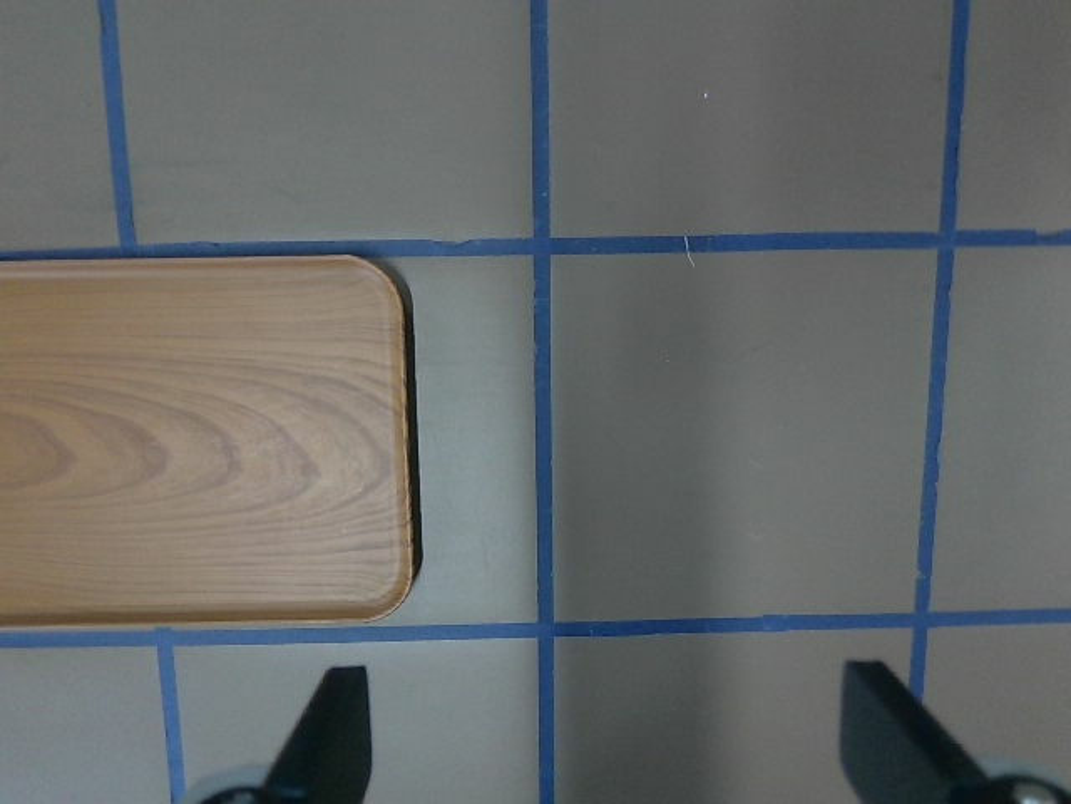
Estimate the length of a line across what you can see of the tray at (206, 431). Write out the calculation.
Physical size: about 22.4 cm
Opposite edges: (202, 260), (208, 620)
Size in pixels = sqrt((208 - 202)^2 + (620 - 260)^2) = 360 px
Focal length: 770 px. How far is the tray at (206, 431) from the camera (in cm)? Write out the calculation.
Depth = focal length * physical size / size in pixels = 770 * 22.4 / 360 = 47.9 cm
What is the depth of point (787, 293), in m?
0.466
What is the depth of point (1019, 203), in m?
0.460
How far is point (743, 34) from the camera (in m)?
0.443
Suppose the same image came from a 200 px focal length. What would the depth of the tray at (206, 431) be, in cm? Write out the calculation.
Depth = focal length * physical size / size in pixels = 200 * 22.4 / 360 = 12.4 cm
